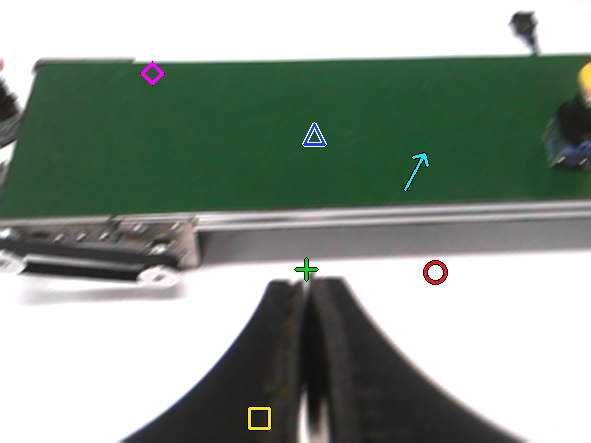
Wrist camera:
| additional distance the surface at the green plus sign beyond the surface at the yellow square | 37.9 cm |
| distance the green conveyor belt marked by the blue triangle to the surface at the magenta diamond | 14.1 cm |
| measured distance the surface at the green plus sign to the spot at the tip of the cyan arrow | 12.6 cm |
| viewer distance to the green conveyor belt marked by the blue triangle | 42.9 cm |
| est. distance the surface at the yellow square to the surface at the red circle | 39.8 cm |
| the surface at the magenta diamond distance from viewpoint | 45.5 cm |
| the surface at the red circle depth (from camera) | 45.0 cm |
